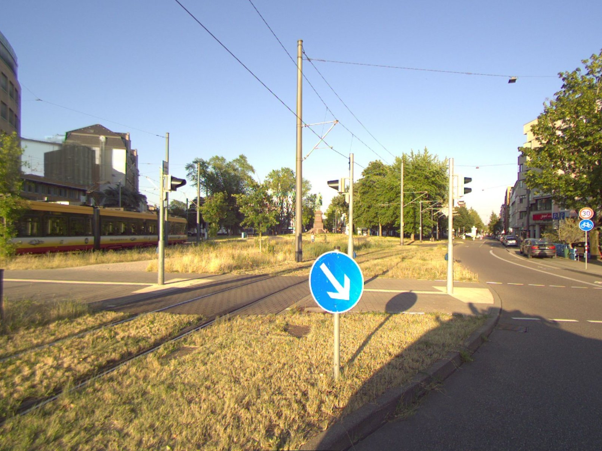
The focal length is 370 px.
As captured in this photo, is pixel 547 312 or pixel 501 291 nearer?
pixel 547 312

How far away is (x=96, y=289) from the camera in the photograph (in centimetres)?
882

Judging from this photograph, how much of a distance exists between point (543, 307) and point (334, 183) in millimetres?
5552

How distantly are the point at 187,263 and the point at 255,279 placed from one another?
3.54 meters

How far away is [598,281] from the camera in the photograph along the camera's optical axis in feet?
44.2

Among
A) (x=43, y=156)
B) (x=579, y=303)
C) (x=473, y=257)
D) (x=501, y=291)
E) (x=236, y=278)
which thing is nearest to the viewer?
(x=579, y=303)

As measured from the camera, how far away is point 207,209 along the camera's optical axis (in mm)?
30154

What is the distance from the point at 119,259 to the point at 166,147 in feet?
79.3

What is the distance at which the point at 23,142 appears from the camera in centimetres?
6369

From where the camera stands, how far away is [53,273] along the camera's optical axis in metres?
11.4

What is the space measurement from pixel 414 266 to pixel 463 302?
7.56m

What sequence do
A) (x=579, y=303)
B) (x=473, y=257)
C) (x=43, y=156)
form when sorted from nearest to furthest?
(x=579, y=303), (x=473, y=257), (x=43, y=156)

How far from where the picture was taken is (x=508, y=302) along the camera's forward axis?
832 cm

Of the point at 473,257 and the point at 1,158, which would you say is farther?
the point at 473,257

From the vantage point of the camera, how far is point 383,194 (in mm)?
69673

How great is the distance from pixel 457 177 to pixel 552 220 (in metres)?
29.9

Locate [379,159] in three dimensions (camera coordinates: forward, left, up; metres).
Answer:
(78.52, -16.62, 13.34)

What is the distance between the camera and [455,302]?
8088 millimetres

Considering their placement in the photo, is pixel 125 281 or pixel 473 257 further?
pixel 473 257

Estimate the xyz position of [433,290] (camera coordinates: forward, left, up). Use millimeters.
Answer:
(9599, -3445, -1629)

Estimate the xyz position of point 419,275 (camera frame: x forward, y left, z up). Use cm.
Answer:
(1304, -419, -171)

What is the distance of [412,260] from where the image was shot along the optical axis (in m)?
18.7

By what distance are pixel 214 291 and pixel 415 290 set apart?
518 cm
